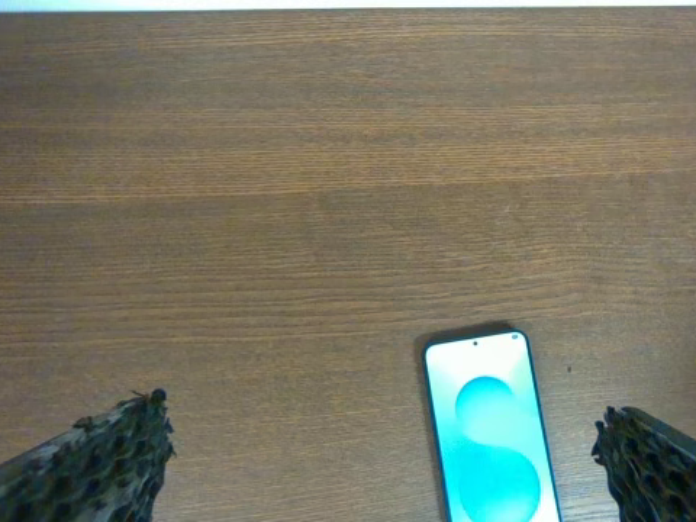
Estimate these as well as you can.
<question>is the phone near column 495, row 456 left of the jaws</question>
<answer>no</answer>
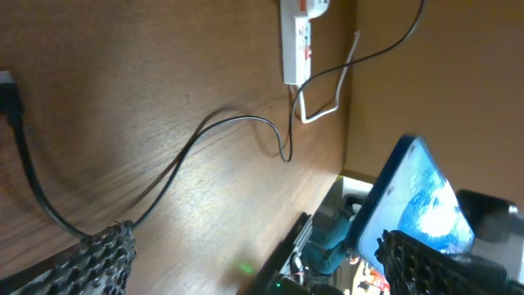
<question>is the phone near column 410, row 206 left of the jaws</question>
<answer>no</answer>
